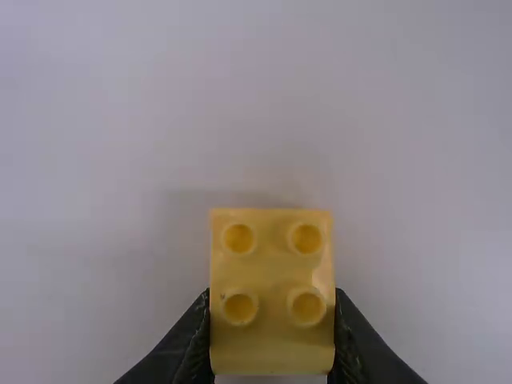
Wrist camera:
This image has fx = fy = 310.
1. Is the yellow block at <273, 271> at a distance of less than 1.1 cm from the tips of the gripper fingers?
No.
